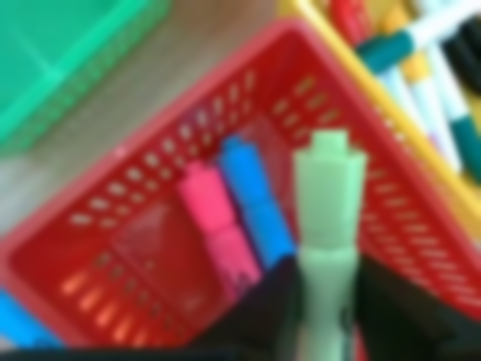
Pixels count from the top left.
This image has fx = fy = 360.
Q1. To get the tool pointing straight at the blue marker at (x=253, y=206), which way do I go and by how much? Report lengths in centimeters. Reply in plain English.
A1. Needs 2.5 cm left and 0.3 cm up to point at the blue marker at (x=253, y=206).

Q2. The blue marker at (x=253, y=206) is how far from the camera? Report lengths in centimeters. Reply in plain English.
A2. About 14.9 cm.

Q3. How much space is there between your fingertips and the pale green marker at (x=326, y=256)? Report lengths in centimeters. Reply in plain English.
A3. That's about 2.6 cm.

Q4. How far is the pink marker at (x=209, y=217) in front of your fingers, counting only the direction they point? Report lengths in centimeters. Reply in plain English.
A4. Around 3.9 cm to go.

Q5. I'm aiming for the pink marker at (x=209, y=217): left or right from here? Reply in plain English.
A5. left

